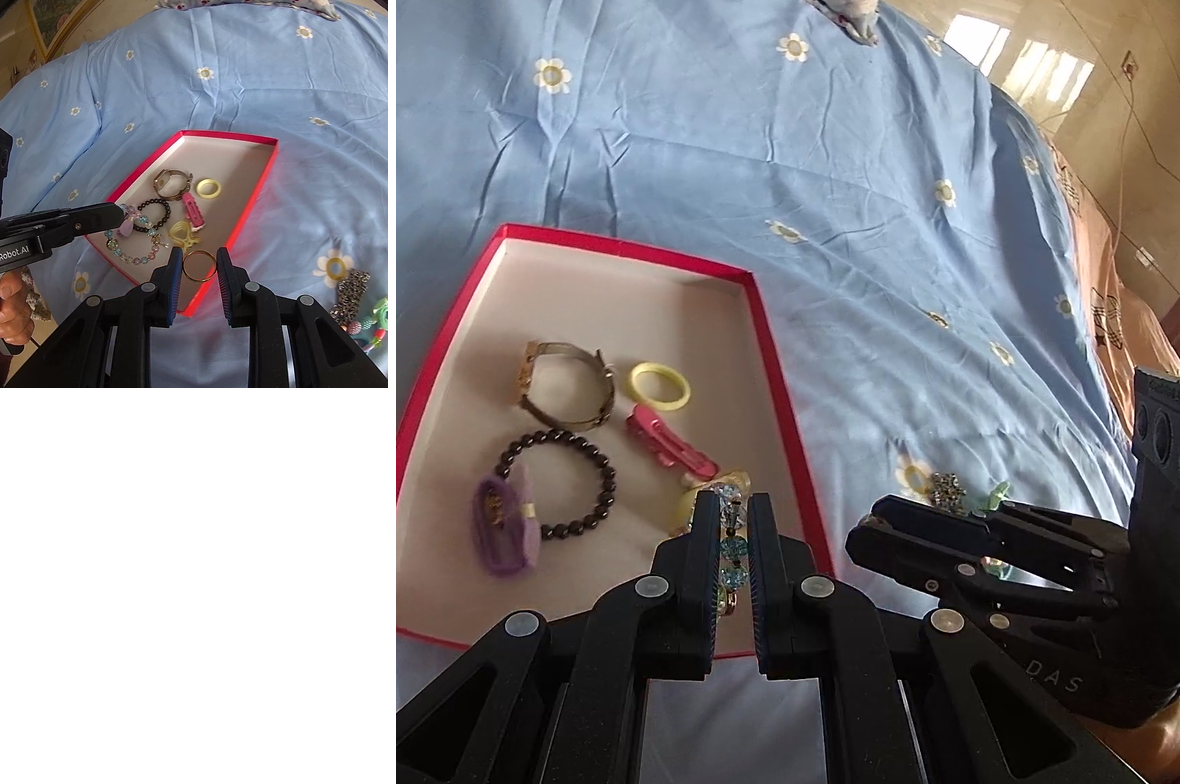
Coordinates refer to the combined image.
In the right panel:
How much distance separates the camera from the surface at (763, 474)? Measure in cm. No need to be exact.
The depth is 25 cm.

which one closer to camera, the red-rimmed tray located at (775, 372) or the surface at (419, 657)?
Closer: the surface at (419, 657)

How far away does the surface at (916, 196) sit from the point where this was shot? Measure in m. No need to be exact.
Depth: 0.60 m.

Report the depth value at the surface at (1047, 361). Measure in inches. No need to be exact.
About 25 in from the camera.

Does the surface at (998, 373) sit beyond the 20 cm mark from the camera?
Yes

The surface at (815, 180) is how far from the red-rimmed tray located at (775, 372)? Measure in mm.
Roughly 359 mm.

